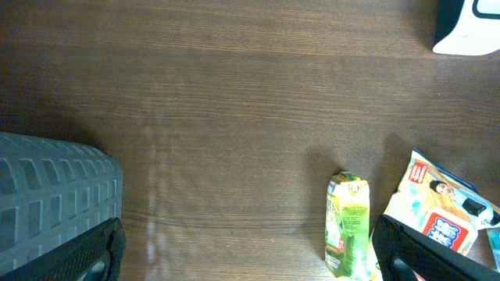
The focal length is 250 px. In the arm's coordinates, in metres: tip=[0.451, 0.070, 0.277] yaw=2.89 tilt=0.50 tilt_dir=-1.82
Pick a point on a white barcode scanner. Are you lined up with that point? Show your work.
White barcode scanner: at (467, 27)
Where the gripper would land: (250, 172)
Error right in the picture ≈ 0.287 m
Error up in the picture ≈ 0.199 m
Picture right, in the arm's axes = (cos(yaw), sin(yaw)) = (cos(2.89), sin(2.89)) = (-0.969, 0.249)
Picture up, in the arm's axes = (-sin(yaw), cos(yaw)) = (-0.249, -0.969)
Move = error right × picture right + error up × picture up = 0.287 × (-0.969, 0.249) + 0.199 × (-0.249, -0.969) = (-0.328, -0.121) m
Target = tip + move = (0.451, 0.070) + (-0.328, -0.121) = (0.123, -0.051) m
Distance to move = √((-0.328)² + (-0.121)²) = 0.350 m
Lined up (within 0.02 m)? 0.350 ≥ 0.02, so no
